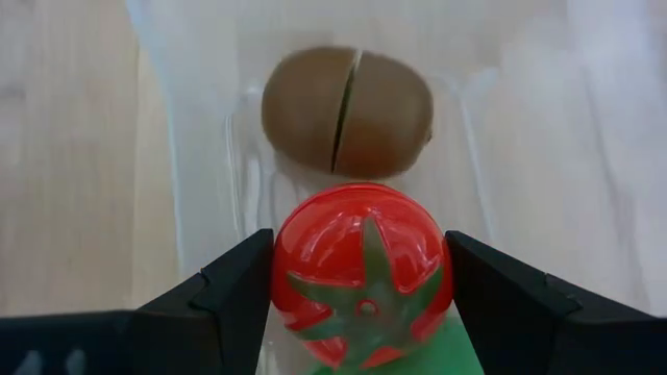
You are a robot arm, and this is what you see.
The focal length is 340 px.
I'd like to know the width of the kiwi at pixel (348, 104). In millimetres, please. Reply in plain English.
The real width of the kiwi at pixel (348, 104) is roughly 44 millimetres.
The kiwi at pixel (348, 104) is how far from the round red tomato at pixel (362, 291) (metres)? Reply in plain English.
In the real scene, the round red tomato at pixel (362, 291) and the kiwi at pixel (348, 104) are separated by 0.063 metres, point to point.
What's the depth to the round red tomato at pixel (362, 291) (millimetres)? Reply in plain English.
Seen from the camera, the round red tomato at pixel (362, 291) lies at a depth of 85 millimetres.
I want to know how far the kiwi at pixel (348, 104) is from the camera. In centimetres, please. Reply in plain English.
From where the picture was taken, the kiwi at pixel (348, 104) is about 11.6 centimetres away.
